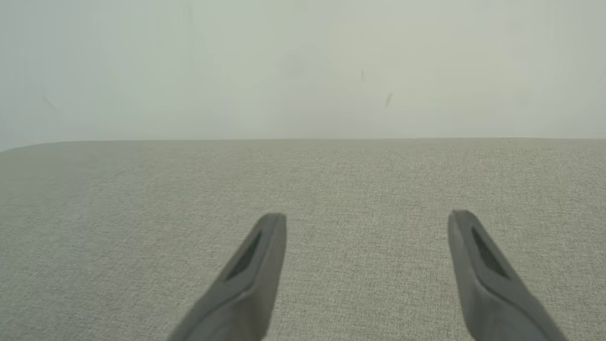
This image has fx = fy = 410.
**I need to know which of the surface at (117, 76) and the surface at (42, 183) is farther from the camera. Return JSON.**
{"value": "surface at (117, 76)"}

**I want the depth gap: how far behind the surface at (587, 333) is the surface at (165, 223) (centimeters)? Return JSON.**
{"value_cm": 16.9}

**What distance is the surface at (174, 50) from the camera at (centimeters)? Return JSON.**
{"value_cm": 67.6}

**From where the camera stands, is the surface at (323, 81) or the surface at (483, 14) closer? Return JSON.**
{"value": "surface at (483, 14)"}

**Can you estimate how far the surface at (165, 223) is from the surface at (174, 50) (centimeters)? Return JSON.**
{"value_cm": 40.6}

**If you measured straight from the surface at (483, 14) to the surface at (117, 76) with a ruler, what would you get (centimeters)? Return JSON.**
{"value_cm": 55.9}

